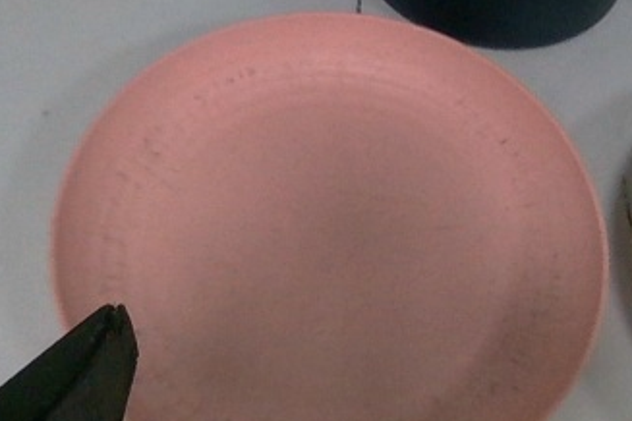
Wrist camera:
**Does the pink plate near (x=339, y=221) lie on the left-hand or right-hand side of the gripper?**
Left.

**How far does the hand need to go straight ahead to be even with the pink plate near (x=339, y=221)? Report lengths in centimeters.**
20 cm.

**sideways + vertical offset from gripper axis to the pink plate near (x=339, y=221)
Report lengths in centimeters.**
2 cm to the left, 13 cm down.

